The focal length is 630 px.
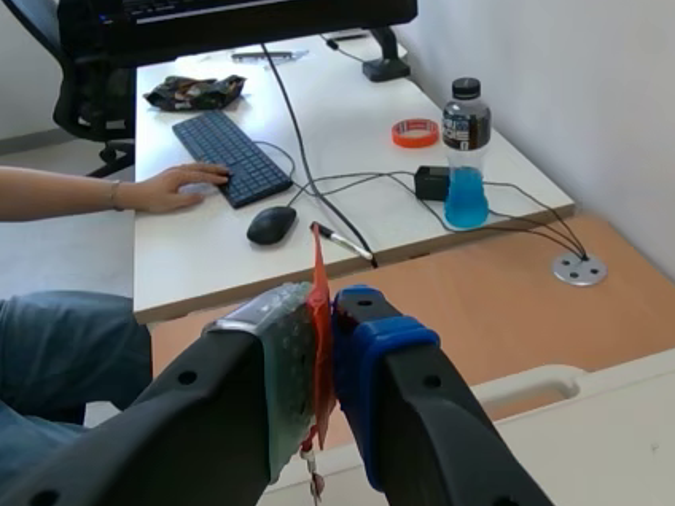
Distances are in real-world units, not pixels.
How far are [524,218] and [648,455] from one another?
631 mm

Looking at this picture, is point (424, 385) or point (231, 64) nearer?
point (424, 385)

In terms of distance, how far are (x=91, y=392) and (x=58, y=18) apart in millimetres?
1640

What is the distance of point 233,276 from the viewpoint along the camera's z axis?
94.3 centimetres

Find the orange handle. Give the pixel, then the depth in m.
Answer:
(319, 314), 0.123 m

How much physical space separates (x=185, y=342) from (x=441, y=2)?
94.8 centimetres

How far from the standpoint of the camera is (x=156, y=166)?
4.198ft

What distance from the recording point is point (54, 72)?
3080 millimetres

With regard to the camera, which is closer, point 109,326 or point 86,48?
point 109,326

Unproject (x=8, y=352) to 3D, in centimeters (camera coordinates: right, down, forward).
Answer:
(-56.5, 17.3, 110.6)

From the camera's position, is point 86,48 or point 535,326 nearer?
point 535,326

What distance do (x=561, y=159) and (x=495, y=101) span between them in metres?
0.243

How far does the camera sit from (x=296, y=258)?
95.6 cm

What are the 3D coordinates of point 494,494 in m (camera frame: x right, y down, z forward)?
(0.017, 0.026, 0.065)

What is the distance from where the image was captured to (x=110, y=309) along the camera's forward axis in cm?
122.8

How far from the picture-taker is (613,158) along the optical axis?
891mm

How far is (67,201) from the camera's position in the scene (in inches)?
43.07

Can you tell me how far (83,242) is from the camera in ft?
8.265
